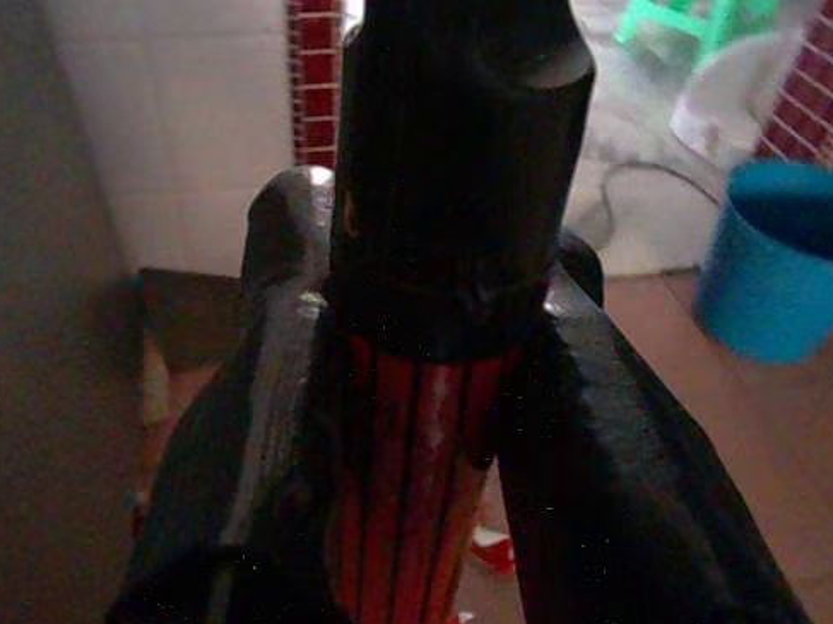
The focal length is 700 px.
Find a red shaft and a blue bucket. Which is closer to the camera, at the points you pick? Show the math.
Red shaft: at (407, 520), depth ≈ 8.5 cm
Blue bucket: at (801, 257), depth ≈ 90.3 cm
Comparison: 8.5 < 90.3
Answer: red shaft
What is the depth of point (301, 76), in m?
0.876
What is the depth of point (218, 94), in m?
0.885
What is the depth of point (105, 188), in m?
0.917
